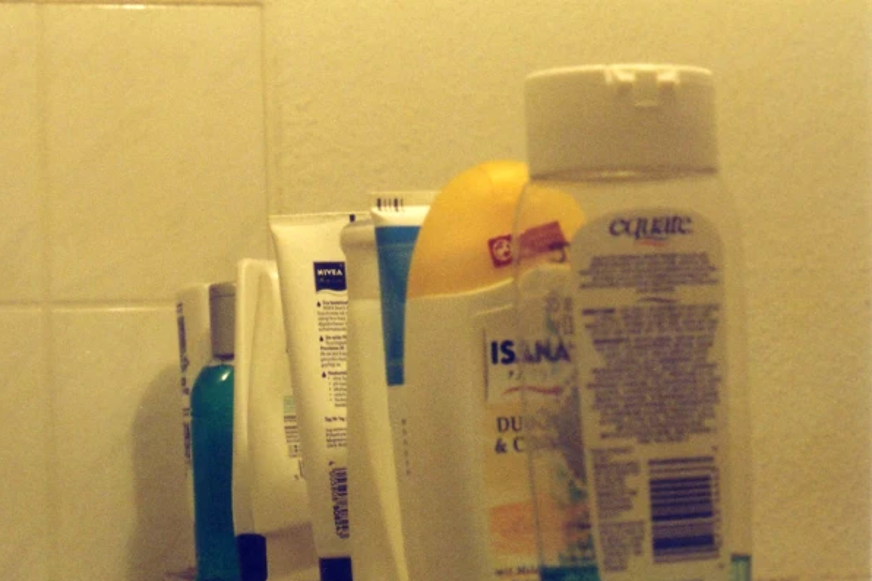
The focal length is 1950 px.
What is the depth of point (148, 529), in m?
1.358
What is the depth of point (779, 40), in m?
1.475
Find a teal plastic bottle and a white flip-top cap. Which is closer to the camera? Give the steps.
Teal plastic bottle: at (215, 447), depth ≈ 116.4 cm
White flip-top cap: at (621, 119), depth ≈ 64.7 cm
Compare the depths: 64.7 < 116.4
Closer: white flip-top cap
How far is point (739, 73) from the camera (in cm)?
146.4
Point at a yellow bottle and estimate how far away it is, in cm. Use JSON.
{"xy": [476, 416], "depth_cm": 70.1}
